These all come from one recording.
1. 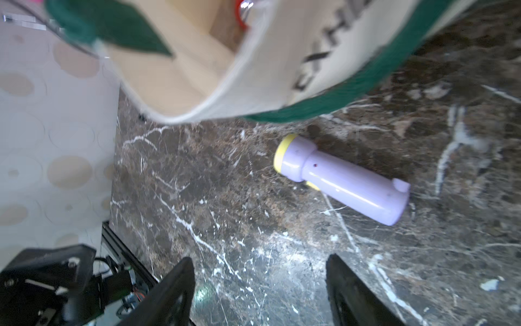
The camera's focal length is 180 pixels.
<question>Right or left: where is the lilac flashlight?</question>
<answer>right</answer>
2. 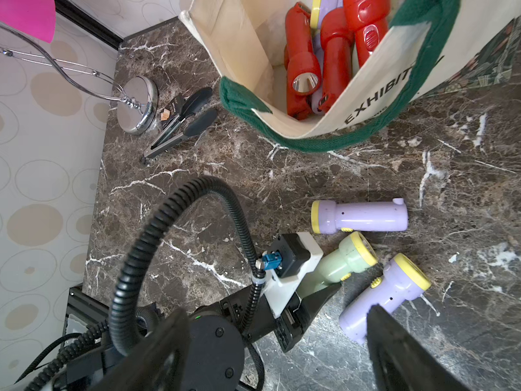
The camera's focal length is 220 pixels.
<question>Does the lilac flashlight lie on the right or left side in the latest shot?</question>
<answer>right</answer>
